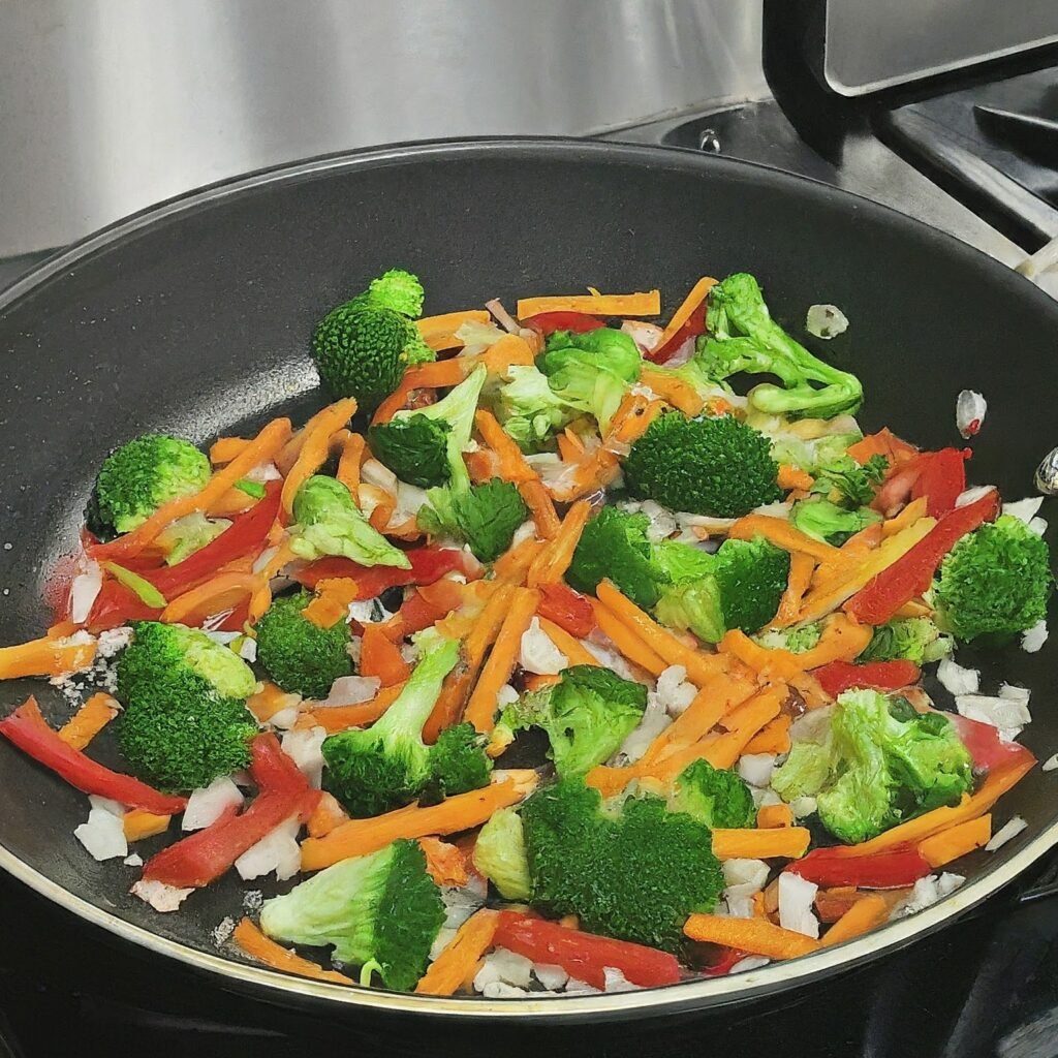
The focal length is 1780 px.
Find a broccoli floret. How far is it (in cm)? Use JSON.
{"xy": [618, 864], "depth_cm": 42.6}
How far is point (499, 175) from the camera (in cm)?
57.8
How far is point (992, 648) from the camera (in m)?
0.503
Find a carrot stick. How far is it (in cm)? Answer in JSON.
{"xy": [417, 820], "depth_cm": 44.9}
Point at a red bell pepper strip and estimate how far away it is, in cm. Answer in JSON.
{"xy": [583, 952], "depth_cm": 42.2}
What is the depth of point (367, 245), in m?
0.583
